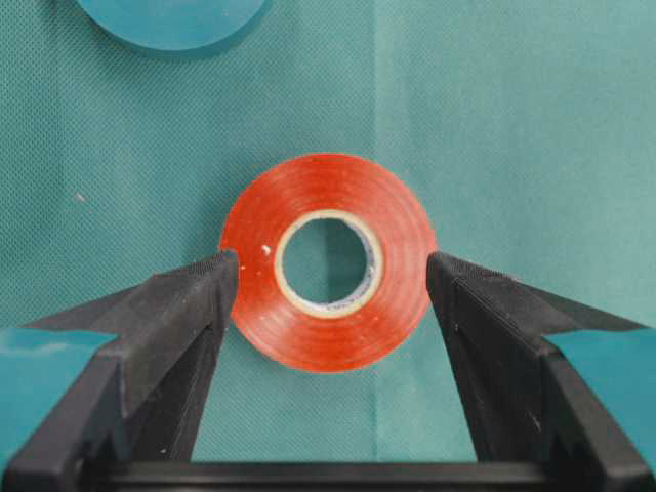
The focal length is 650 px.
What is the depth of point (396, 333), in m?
0.223
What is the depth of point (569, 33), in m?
0.244
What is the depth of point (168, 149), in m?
0.232
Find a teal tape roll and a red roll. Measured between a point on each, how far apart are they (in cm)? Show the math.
Teal tape roll: at (182, 30), depth ≈ 21.6 cm
Red roll: at (346, 333), depth ≈ 22.2 cm
Gap across the image ≈ 11.5 cm
Depth gap = 22.2 - 21.6 = 0.6 cm
Distance = sqrt(gap across the image^2 + depth gap^2) = sqrt(11.5^2 + 0.6^2) = 11.5 cm
